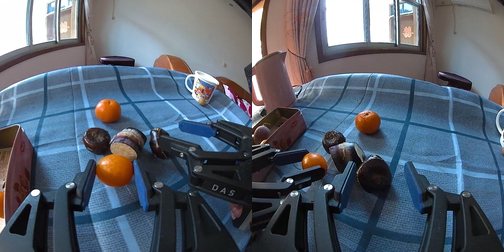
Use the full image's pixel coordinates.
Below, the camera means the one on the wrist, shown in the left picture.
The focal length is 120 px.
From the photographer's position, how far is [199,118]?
273 mm

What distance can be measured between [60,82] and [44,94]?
54 mm

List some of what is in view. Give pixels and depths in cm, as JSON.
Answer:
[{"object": "tin", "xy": [19, 155], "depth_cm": 10.1}]

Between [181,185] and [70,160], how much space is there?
0.523 feet

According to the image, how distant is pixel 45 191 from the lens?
0.344 ft

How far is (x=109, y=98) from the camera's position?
292 millimetres

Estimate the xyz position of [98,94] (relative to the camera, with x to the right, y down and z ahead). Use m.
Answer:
(-0.069, -0.084, 0.296)

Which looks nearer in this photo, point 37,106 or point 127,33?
point 37,106

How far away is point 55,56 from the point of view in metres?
1.148

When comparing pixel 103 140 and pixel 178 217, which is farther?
pixel 103 140

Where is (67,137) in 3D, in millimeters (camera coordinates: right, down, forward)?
(-96, 18, 178)

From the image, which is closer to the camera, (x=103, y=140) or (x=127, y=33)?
(x=103, y=140)

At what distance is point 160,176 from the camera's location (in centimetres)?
14.5

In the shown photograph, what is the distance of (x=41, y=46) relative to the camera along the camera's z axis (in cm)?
90.2

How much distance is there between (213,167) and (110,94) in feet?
0.923

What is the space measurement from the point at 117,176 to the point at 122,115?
15.4 cm

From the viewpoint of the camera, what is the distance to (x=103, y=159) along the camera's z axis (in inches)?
4.58

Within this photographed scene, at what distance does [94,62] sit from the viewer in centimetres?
201.9
